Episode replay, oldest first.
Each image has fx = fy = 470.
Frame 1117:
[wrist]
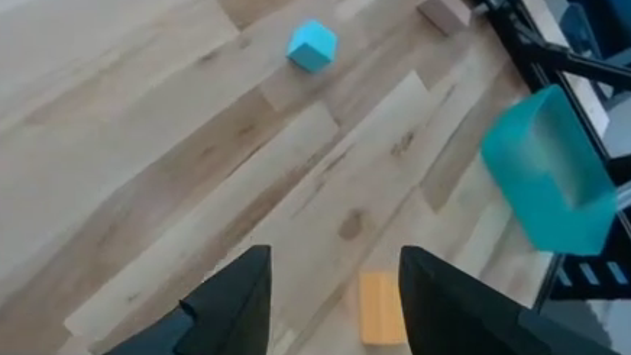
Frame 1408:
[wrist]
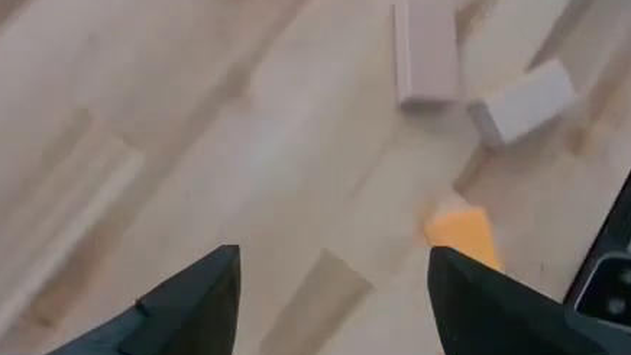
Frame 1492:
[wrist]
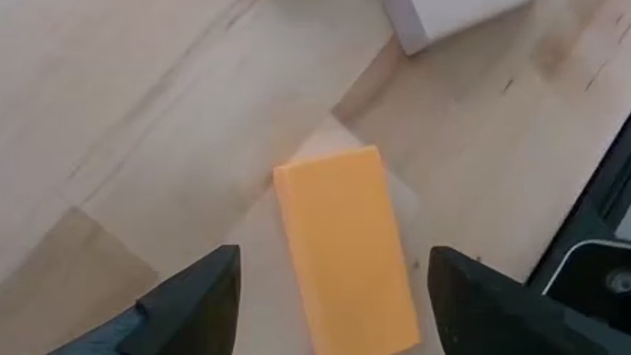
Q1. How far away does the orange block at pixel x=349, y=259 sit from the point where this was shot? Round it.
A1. around 13cm

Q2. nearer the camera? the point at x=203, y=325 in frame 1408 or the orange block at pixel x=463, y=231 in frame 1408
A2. the point at x=203, y=325 in frame 1408

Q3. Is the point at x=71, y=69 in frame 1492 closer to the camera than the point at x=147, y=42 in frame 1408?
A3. yep

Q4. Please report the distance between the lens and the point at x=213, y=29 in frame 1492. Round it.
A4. around 14cm

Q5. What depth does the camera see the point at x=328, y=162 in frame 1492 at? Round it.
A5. around 14cm

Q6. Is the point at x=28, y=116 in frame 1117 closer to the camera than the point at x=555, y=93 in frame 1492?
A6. nope

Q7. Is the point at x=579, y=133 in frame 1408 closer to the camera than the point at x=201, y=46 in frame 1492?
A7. nope

